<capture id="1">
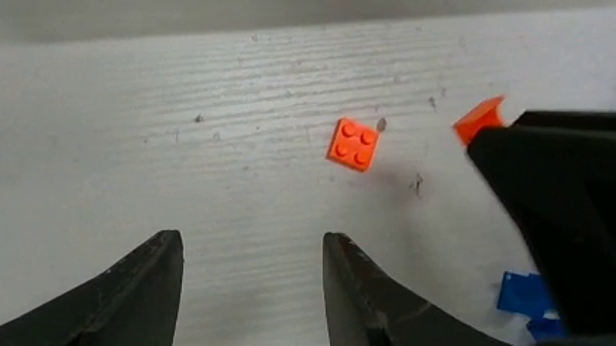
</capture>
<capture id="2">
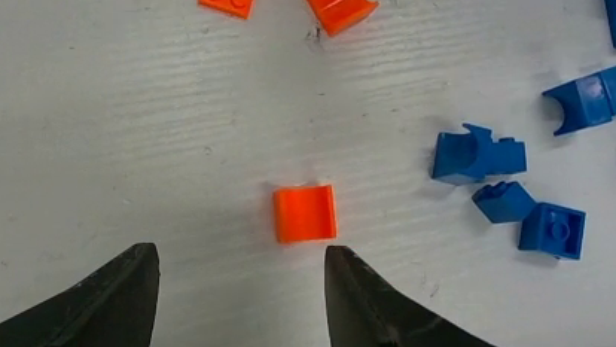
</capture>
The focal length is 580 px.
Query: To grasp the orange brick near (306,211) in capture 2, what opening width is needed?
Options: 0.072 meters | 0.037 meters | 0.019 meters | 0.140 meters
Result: 0.019 meters
